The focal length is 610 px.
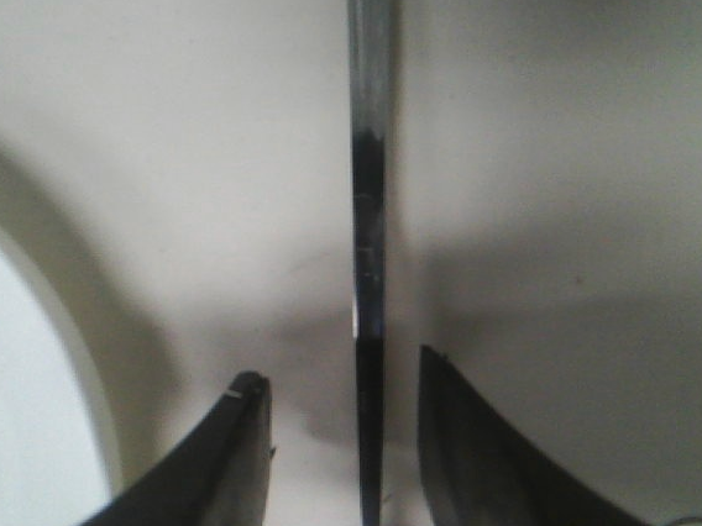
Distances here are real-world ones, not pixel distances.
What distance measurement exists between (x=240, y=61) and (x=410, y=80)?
0.128 feet

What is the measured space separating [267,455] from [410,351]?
4.4 cm

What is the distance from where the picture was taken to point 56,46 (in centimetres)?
14.1

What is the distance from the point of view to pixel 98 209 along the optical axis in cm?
14.4

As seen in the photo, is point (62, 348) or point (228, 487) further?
point (62, 348)

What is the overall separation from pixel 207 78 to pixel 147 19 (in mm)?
19

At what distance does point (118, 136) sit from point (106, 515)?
0.318 ft

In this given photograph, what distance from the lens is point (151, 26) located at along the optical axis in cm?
13.8

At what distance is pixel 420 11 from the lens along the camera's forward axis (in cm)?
13.1

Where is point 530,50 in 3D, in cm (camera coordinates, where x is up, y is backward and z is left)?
(4.5, -12.9, -3.8)

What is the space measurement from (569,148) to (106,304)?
0.112 metres

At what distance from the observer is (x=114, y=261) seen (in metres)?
0.145

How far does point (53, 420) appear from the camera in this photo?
148 mm

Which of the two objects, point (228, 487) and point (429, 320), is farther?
point (429, 320)

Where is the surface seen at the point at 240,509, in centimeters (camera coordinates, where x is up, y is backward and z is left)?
(-3.5, -8.8, 1.6)

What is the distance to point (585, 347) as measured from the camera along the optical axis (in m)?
0.135

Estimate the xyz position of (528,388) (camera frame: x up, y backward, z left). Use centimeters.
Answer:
(-2.8, -13.8, -3.9)

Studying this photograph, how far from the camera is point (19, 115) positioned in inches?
5.66

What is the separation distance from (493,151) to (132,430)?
108 mm

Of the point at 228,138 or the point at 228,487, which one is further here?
the point at 228,138

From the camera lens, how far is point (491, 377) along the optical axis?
13.8 cm
